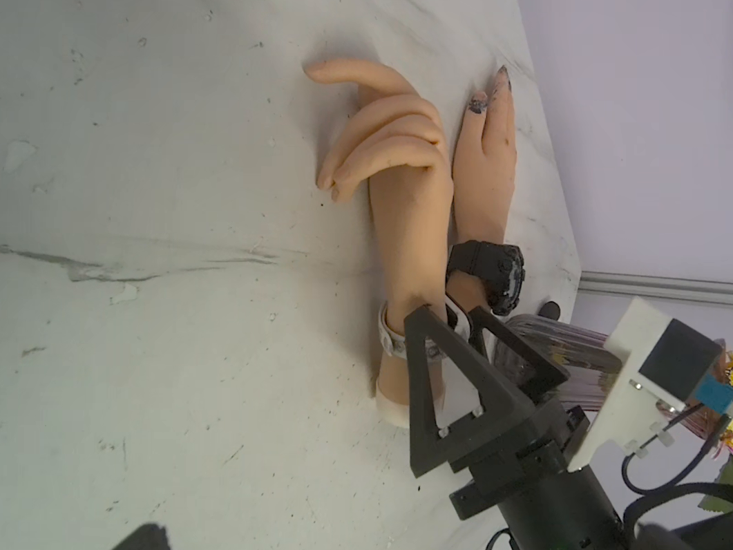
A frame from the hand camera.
(1) Please report the distance between the lens and pixel column 114, row 390.
(a) 420 mm
(b) 924 mm
(c) 87 mm
(d) 191 mm
Solution: (d)
(2) Roughly how far is pixel column 114, row 390 from pixel column 307, row 222 in the actual scene?
(a) 124 mm
(b) 249 mm
Solution: (a)
(3) Is the distance from the camera to pixel column 106, row 503 smaller than the distance from the camera to pixel column 262, row 167?
(a) Yes
(b) No
Solution: (a)
(4) Report the depth value at pixel column 307, row 222.
(a) 157 mm
(b) 268 mm
Solution: (b)
(5) From the camera's point of view, how much farther is pixel column 634, row 309 than pixel column 34, row 197?
(a) 206 mm
(b) 56 mm
(c) 108 mm
(d) 29 mm
Solution: (c)
